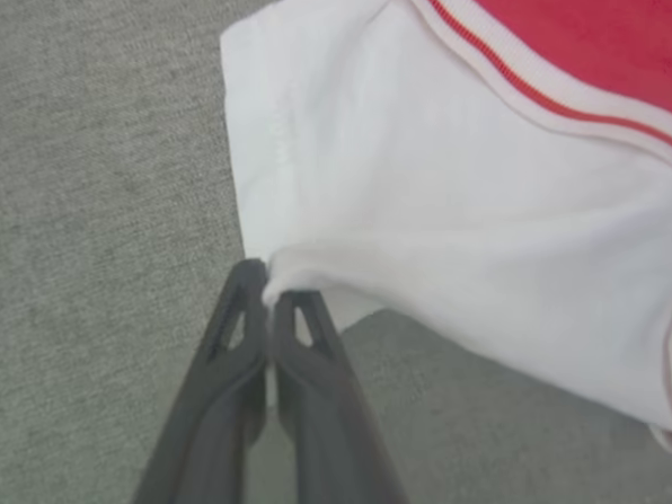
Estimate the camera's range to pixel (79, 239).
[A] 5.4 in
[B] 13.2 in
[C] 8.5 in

A

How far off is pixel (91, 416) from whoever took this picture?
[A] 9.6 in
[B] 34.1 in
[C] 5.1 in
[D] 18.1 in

C

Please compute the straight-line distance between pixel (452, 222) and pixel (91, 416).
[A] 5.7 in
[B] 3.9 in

B

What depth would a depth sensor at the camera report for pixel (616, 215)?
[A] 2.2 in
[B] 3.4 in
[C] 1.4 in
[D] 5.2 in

D

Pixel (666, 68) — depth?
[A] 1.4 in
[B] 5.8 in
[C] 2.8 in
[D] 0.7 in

B

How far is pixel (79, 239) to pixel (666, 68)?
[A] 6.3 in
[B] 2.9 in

A

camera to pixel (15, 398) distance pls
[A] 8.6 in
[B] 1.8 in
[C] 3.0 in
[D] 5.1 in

D

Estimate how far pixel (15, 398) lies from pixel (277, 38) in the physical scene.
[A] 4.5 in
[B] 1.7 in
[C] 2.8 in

A

